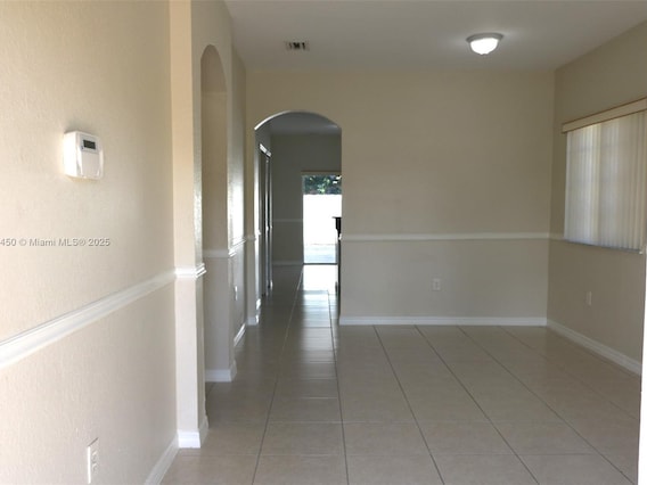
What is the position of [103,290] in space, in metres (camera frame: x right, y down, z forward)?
(-0.72, 0.16, 1.88)

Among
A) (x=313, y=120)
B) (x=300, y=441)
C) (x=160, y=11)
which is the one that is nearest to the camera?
(x=160, y=11)

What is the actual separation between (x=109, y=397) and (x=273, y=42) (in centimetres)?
349

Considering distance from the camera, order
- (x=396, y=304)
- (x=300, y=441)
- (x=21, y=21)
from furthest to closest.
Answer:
(x=396, y=304), (x=300, y=441), (x=21, y=21)

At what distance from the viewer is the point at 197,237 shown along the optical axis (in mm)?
2898

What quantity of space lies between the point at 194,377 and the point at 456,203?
3.70m

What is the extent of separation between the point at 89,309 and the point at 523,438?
233cm

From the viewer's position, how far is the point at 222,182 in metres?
3.87

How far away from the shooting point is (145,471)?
2.36 metres

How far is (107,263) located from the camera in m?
1.91

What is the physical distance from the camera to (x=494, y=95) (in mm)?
5686

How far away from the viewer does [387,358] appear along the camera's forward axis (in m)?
4.62

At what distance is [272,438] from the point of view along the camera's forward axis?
3.02 m

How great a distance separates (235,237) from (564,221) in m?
3.09

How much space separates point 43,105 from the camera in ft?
4.76

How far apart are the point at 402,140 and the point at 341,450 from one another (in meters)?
3.59

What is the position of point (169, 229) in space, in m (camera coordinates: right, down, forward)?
(-0.72, -0.06, 2.67)

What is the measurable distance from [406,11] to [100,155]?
9.27 feet

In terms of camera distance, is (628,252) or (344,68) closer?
(628,252)

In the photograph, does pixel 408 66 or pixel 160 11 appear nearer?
pixel 160 11

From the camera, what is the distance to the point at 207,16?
314cm

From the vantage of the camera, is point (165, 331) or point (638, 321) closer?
point (165, 331)

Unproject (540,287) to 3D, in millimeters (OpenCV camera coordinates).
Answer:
(2221, 460, 5818)
